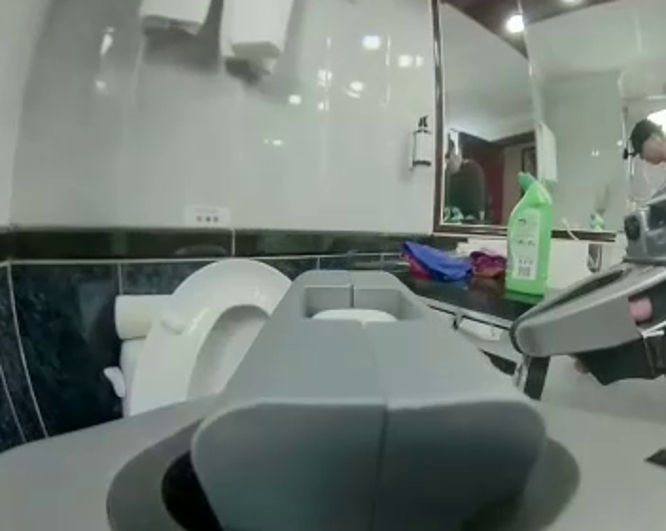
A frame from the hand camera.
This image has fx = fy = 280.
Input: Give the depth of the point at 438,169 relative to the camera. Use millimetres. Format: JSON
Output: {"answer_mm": 967}
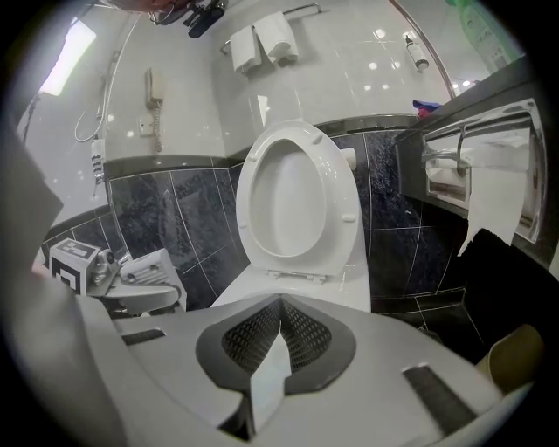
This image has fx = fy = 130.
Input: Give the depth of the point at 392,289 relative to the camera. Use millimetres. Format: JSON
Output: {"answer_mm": 538}
